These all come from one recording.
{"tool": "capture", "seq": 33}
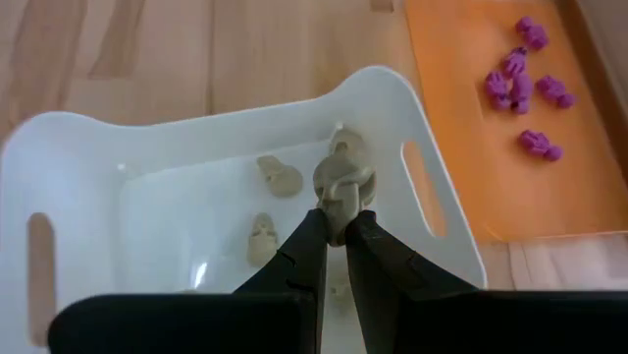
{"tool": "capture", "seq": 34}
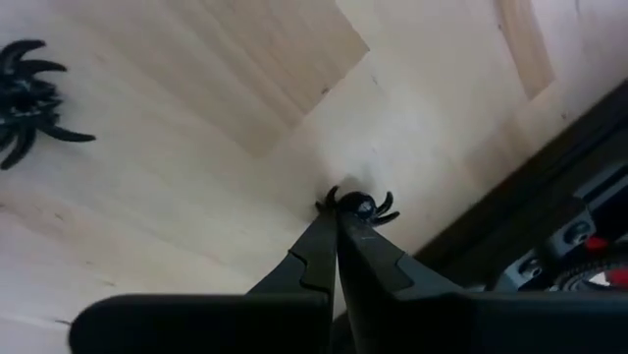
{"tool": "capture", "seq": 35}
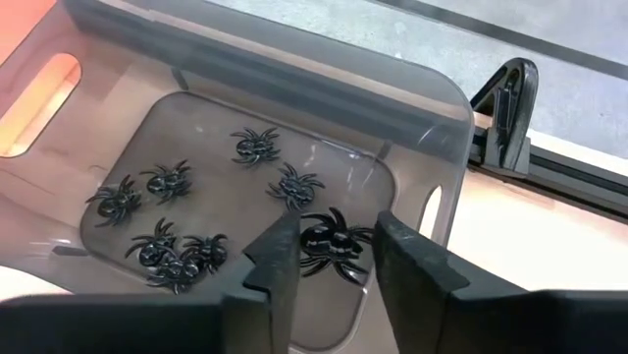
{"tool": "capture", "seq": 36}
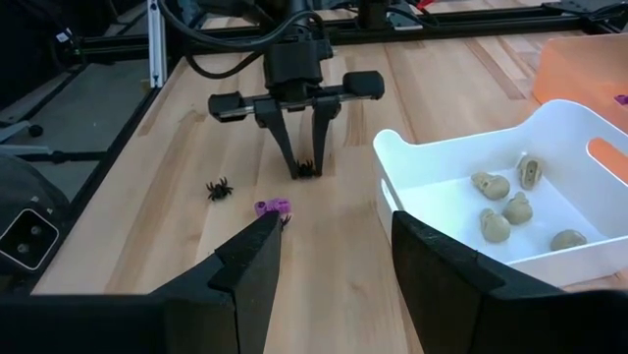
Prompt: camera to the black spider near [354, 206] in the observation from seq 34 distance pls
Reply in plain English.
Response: Its depth is about 10.7 cm.

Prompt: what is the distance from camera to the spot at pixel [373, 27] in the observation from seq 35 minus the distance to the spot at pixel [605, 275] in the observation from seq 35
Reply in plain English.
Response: My estimate is 113.3 cm.

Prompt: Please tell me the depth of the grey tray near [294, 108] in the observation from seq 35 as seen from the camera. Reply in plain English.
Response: 21.4 cm from the camera.

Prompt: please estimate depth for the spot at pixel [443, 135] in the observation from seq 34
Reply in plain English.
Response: Looks like 10.5 cm.

